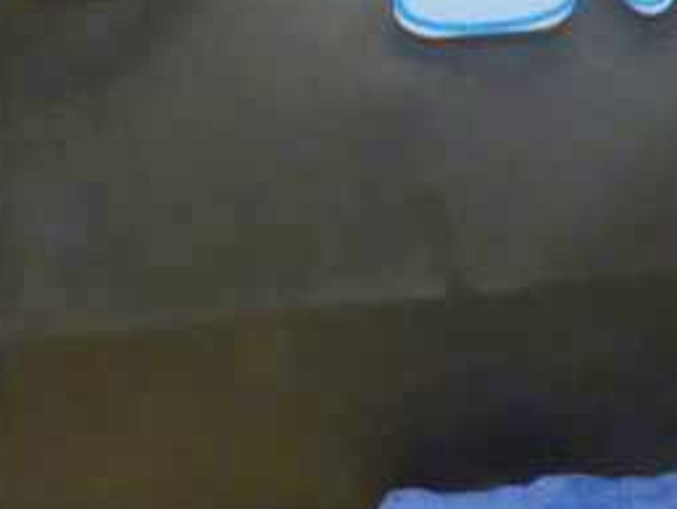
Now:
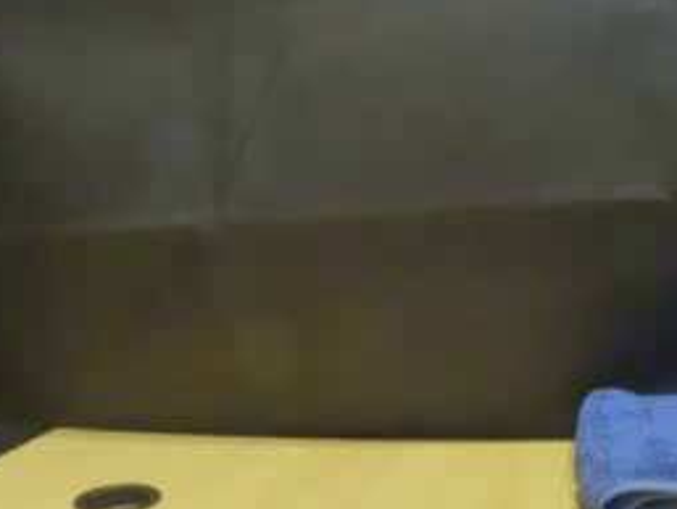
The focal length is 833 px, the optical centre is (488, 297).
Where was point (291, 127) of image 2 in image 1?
[70, 236]
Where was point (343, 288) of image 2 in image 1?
[132, 395]
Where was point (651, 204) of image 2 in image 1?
[429, 298]
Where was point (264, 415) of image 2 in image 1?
out of view
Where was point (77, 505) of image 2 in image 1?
out of view
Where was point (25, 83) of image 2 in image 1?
out of view
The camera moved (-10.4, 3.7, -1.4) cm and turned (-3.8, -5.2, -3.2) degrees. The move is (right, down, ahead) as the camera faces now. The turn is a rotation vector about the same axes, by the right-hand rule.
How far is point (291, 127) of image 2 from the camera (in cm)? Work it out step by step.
Same point in image 1: (70, 236)
Lens distortion: too large to triangulate
Estimated depth ≈ 58.2 cm
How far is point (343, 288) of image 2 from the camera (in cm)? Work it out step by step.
Same point in image 1: (132, 395)
Lens distortion: too large to triangulate
Estimated depth ≈ 60.5 cm
